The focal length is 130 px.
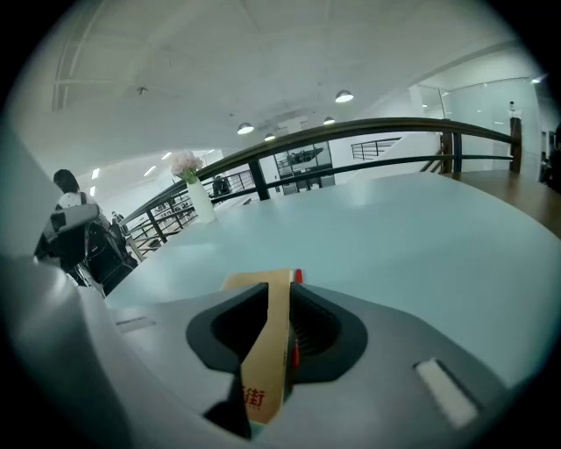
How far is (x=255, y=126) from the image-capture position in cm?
514.3

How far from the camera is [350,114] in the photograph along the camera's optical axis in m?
4.52

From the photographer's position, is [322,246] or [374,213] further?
[374,213]

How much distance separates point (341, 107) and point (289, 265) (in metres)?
6.95

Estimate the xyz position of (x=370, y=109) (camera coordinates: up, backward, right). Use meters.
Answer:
(4.225, -3.624, 3.396)

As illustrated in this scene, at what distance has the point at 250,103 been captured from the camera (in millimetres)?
3487

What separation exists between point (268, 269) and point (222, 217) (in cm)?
43.6

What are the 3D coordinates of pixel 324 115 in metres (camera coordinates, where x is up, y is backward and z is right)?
(4.696, -4.927, 1.951)

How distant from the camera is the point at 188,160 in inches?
15.51

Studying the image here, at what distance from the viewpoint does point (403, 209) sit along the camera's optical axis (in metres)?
0.25

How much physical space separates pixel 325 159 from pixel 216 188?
591.3cm

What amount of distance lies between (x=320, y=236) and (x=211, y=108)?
4.84m

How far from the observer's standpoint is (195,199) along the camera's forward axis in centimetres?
50.3

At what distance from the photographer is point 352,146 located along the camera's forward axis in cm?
603.6

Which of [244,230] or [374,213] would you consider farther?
[244,230]

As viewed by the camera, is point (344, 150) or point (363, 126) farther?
point (344, 150)

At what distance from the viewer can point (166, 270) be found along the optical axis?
0.28m

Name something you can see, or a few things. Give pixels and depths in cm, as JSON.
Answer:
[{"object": "red strip", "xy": [298, 276], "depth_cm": 18.5}]
